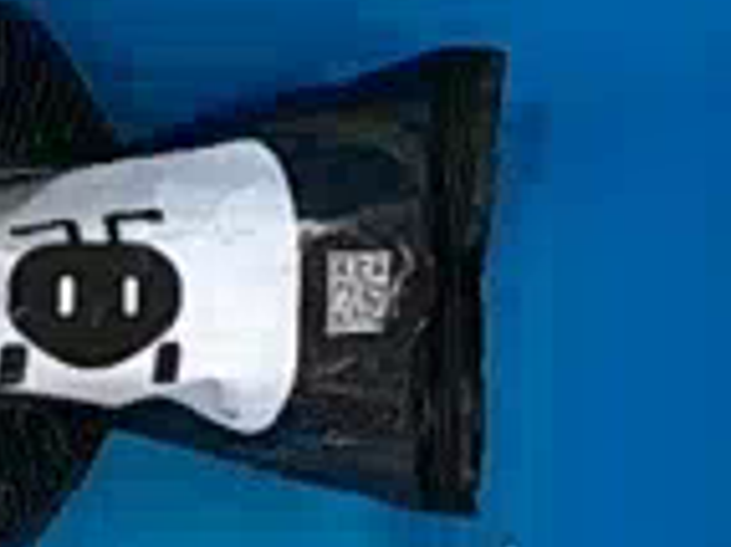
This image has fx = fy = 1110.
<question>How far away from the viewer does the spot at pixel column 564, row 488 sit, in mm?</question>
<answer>Around 238 mm.</answer>
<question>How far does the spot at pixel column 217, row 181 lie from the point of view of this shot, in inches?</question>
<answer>It's roughly 7.2 in from the lens.</answer>
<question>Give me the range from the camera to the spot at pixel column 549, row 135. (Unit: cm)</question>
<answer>Close to 24.8 cm.</answer>
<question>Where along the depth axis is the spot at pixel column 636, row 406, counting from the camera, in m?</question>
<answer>Its depth is about 0.226 m.</answer>
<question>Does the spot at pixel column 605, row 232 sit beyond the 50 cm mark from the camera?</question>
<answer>No</answer>
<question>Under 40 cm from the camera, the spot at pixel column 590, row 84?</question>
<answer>Yes</answer>
